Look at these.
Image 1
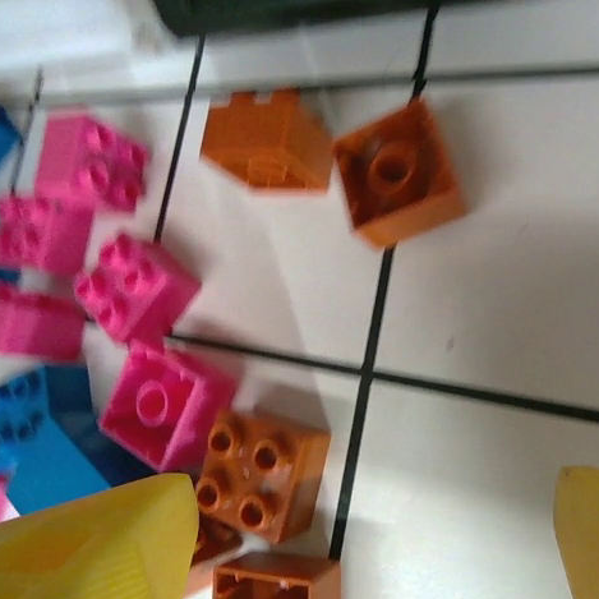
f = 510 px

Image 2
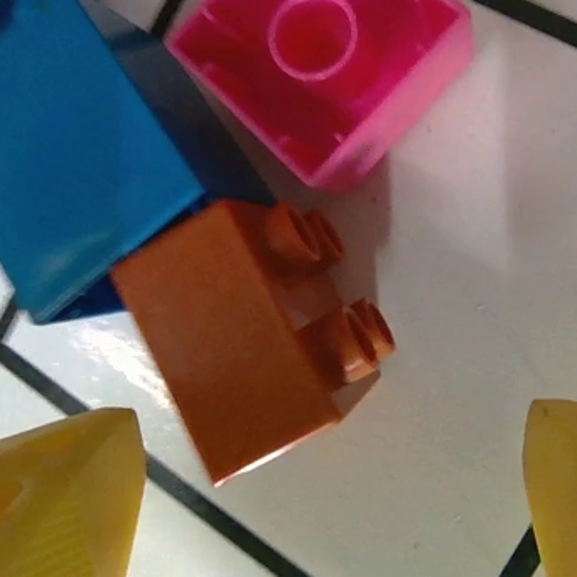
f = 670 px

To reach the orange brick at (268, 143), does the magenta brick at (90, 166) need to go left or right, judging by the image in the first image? Right
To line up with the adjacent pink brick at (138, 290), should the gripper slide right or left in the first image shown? Left
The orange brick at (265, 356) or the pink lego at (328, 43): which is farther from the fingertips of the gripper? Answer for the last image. The pink lego
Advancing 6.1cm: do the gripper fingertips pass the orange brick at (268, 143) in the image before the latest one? No
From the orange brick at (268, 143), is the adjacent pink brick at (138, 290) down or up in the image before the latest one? Down
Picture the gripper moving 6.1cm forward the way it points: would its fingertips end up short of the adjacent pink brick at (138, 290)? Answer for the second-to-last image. Yes
